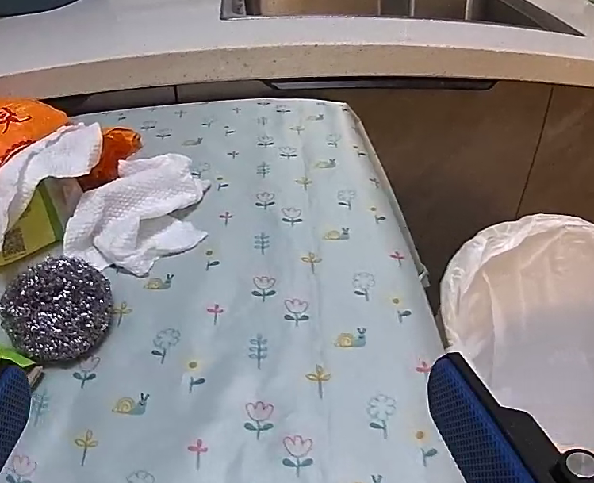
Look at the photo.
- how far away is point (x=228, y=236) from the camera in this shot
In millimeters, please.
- 371 millimeters
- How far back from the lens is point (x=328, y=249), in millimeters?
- 361 millimeters
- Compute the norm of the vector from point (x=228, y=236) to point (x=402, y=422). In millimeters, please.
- 190 millimeters
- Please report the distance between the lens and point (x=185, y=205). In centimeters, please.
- 38.2 centimeters
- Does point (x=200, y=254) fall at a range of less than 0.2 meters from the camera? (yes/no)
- No
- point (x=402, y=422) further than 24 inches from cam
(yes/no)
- No
